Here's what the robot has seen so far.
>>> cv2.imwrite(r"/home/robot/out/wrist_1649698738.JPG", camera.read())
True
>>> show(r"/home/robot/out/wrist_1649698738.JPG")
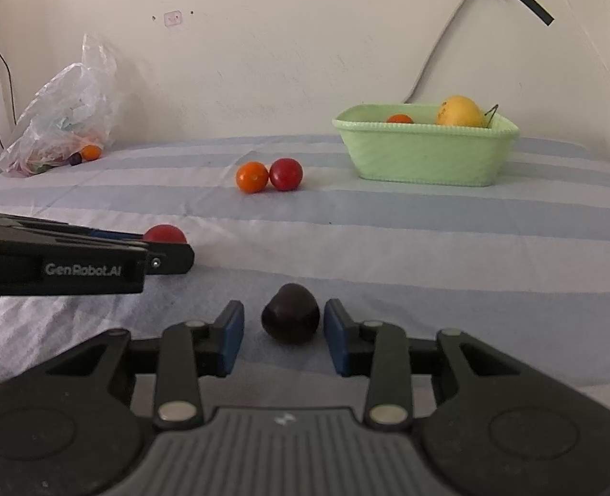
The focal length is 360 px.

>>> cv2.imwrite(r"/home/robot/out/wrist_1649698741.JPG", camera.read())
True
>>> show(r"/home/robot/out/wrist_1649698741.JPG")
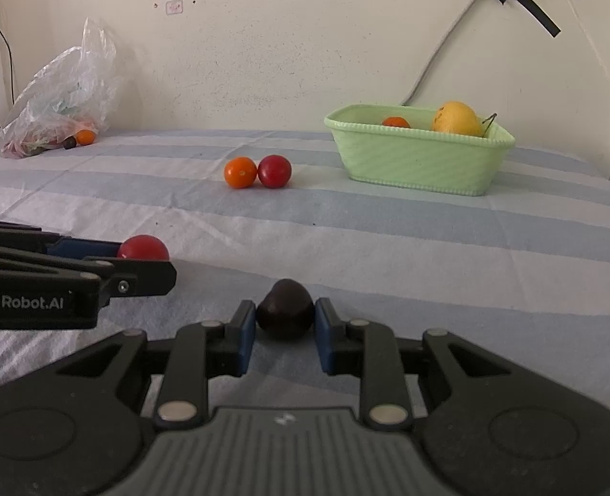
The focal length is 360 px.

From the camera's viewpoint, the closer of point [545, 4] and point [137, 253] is point [137, 253].
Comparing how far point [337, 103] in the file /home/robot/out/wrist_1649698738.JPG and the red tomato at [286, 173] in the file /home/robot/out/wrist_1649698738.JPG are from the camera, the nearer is the red tomato at [286, 173] in the file /home/robot/out/wrist_1649698738.JPG.
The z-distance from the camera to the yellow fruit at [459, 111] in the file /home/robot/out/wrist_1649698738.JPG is 34 centimeters.
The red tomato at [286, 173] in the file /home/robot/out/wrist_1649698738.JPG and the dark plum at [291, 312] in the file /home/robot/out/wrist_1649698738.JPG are 18 centimeters apart.
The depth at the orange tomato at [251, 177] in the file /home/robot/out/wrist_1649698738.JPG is 30 centimeters.
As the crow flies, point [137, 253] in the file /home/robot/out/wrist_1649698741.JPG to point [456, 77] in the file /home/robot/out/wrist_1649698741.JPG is 47 centimeters.
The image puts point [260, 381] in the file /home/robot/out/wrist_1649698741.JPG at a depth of 14 centimeters.
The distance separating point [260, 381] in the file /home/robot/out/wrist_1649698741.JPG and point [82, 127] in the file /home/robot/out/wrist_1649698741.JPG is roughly 58 centimeters.
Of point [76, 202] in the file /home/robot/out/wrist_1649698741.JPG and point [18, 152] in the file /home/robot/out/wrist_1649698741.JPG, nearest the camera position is point [76, 202] in the file /home/robot/out/wrist_1649698741.JPG.
